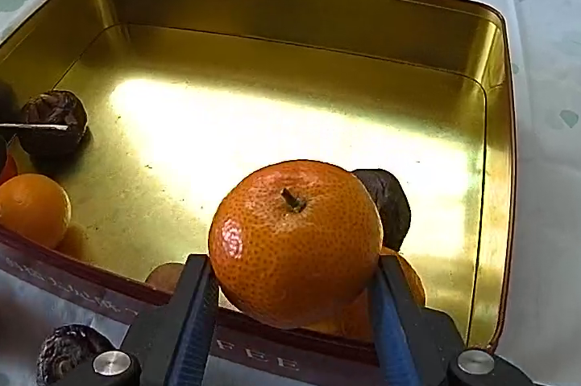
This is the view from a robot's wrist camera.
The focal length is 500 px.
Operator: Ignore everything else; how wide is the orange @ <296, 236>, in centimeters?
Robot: 3.9 centimetres
